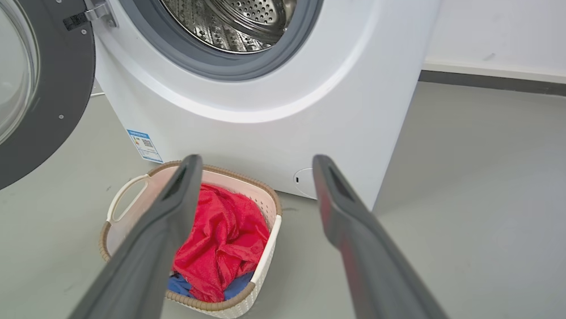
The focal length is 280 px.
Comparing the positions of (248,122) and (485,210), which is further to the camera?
(485,210)

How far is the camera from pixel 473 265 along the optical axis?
1.903ft

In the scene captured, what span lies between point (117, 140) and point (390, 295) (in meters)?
0.974

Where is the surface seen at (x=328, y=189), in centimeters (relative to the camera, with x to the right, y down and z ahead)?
(1.5, 1.0, 9.7)

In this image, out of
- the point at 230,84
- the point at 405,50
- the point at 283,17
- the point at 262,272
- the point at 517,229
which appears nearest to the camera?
the point at 405,50

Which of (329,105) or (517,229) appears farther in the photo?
(517,229)

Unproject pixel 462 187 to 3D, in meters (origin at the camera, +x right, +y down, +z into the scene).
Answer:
(0.422, 0.065, 0.703)

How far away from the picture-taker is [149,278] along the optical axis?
6.4 cm

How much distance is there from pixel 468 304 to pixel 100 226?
0.787 m

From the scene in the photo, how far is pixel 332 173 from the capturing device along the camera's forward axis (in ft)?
0.338

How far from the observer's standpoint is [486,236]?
620 mm

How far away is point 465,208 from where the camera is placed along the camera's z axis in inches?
26.30

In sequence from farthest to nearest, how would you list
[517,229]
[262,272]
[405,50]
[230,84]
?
[517,229], [230,84], [262,272], [405,50]

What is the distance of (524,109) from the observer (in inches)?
34.53

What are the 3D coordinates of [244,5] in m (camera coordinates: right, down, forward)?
(-0.106, -0.421, 0.736)

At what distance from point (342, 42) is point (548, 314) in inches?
23.16

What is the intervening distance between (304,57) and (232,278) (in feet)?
1.226

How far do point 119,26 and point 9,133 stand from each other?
251 millimetres

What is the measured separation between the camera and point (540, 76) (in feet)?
2.881

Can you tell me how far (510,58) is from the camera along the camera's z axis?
0.869 m

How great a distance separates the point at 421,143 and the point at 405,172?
0.394 feet

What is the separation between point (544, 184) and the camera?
2.291ft

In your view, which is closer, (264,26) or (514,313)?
(514,313)
